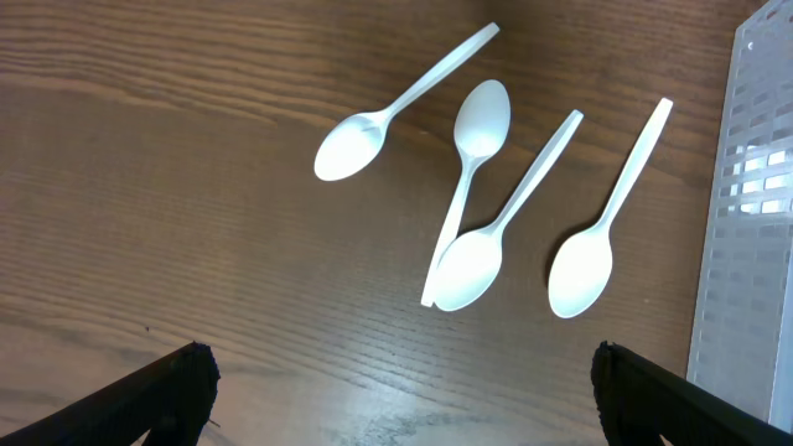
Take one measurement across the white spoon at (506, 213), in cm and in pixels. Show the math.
Actual size ~ 17.0 cm
Edge pixels: (439, 308), (579, 112)
Apparent size = sqrt((579 - 439)**2 + (308 - 112)**2) = 241 px
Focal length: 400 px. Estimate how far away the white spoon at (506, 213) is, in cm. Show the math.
Depth = focal length * actual size / apparent size = 400 * 17.0 / 241 = 28.2 cm
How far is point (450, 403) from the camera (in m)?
0.286
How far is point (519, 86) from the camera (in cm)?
28.9
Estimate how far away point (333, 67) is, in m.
0.303
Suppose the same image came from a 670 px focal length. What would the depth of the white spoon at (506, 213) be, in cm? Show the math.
Depth = focal length * actual size / apparent size = 670 * 17.0 / 241 = 47.3 cm
